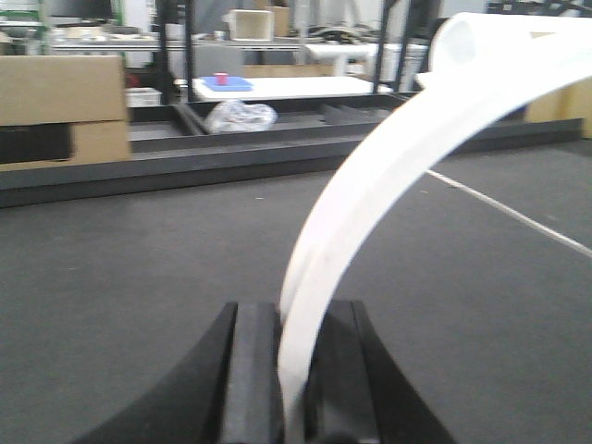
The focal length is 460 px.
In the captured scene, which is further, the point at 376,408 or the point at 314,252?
the point at 314,252

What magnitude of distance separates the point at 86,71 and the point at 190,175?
30.0cm

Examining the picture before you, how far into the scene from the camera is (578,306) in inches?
26.32

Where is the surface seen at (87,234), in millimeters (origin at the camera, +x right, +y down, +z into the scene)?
(-345, 61, 840)

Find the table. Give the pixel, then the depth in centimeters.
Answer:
(139, 259), 76.2 centimeters

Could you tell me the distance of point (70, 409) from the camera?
19.09 inches

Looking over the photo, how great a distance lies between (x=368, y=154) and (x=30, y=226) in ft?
2.999

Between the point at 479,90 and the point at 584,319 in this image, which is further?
the point at 584,319

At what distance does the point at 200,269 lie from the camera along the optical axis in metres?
0.736

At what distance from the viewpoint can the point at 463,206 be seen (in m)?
1.002

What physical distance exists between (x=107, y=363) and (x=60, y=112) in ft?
1.789

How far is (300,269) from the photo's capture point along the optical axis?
0.103 metres

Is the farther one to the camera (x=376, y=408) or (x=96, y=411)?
(x=96, y=411)

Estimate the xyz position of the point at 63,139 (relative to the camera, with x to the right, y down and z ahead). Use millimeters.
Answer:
(-410, -117, 889)

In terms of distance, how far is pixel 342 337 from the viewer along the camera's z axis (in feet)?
0.314

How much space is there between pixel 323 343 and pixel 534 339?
619mm

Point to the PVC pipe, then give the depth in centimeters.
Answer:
(370, 184), 9.3 centimeters

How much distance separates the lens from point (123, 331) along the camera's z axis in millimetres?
595

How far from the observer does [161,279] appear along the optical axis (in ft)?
2.342
